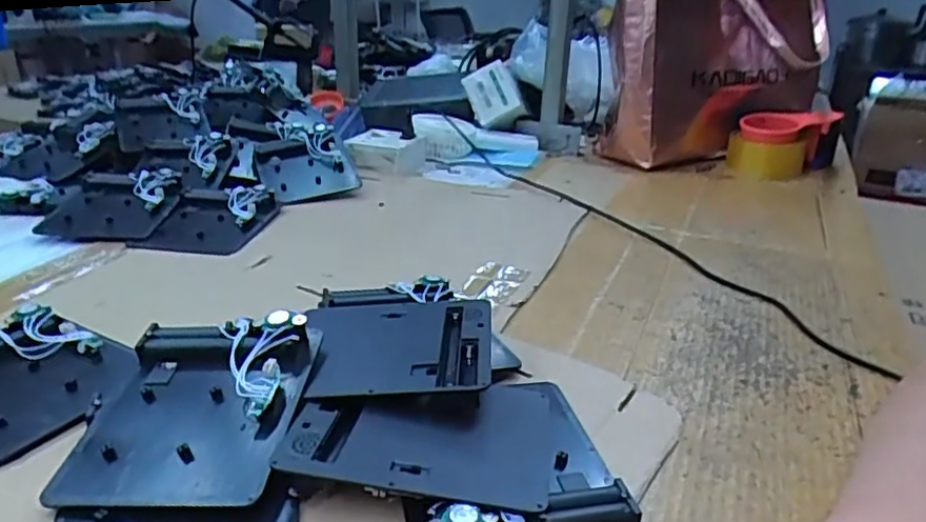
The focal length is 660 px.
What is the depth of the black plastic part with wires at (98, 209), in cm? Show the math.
Endpoints: (45, 217), (175, 207)
Actual size ≈ 13.9 cm
Apparent size = √((175 − 45)² + (217 − 207)²) = 130 px
Distance = focal length × actual size ÷ apparent size = 660 × 13.9 ÷ 130 = 70.6 cm
